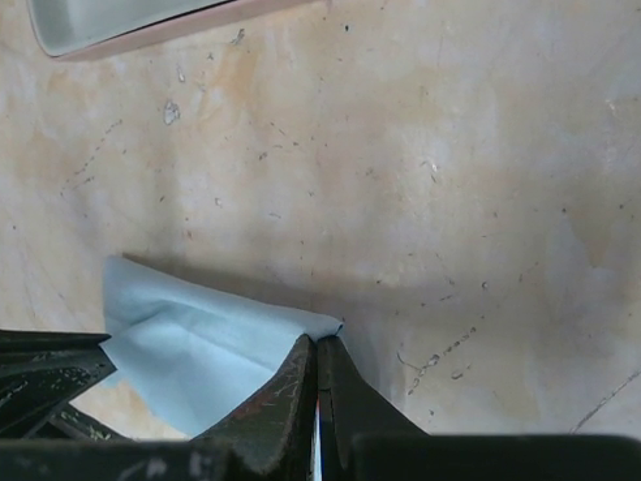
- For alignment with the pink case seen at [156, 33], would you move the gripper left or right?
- Left
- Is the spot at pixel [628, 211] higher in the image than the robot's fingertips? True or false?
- True
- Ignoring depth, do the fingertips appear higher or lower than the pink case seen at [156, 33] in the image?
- Lower
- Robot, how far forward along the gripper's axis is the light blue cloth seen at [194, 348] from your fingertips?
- 3.0 centimetres
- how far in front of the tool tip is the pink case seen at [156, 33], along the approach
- 9.2 centimetres
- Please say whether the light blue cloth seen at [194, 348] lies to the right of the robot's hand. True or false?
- False
